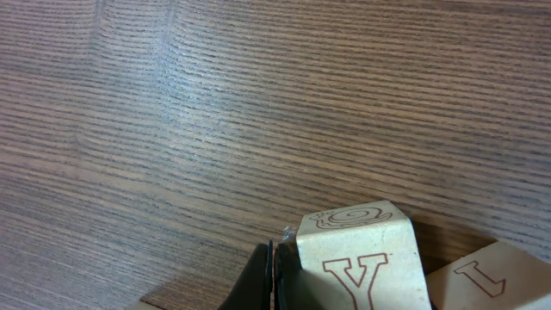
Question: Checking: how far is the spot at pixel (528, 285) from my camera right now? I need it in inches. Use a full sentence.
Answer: The spot at pixel (528, 285) appears at a camera distance of 2.7in.

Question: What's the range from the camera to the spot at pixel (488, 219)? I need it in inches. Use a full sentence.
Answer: The spot at pixel (488, 219) appears at a camera distance of 3.7in.

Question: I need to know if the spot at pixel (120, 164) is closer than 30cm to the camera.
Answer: Yes

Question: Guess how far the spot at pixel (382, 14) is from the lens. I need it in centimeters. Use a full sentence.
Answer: From where the picture was taken, the spot at pixel (382, 14) is about 10.1cm away.

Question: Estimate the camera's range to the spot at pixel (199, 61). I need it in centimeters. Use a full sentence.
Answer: The z-distance from the camera to the spot at pixel (199, 61) is 11.6cm.

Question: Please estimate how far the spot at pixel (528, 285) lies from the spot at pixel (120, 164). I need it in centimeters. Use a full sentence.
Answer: The direct distance between the spot at pixel (528, 285) and the spot at pixel (120, 164) works out to 14.5cm.

